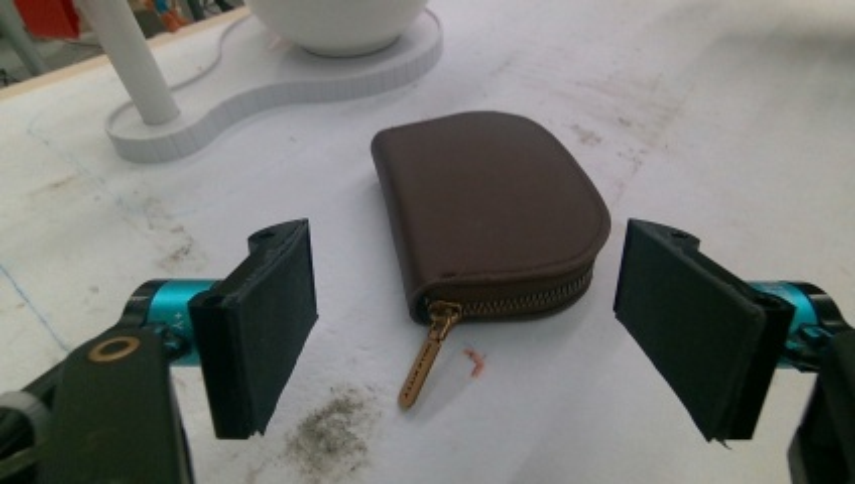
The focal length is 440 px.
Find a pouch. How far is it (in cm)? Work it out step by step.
Pixel: (501, 220)
Edge pixels: (400, 264), (603, 241)
Apparent size = sqrt((603 - 400)**2 + (264 - 241)**2) = 204 px
True size ~ 7.7 cm
Depth = focal length * true size / apparent size = 440 * 7.7 / 204 = 16.6 cm
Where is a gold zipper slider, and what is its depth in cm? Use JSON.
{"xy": [446, 313], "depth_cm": 15.6}
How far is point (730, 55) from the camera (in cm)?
33.7
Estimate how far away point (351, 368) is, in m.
0.159
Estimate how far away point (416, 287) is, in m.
0.156
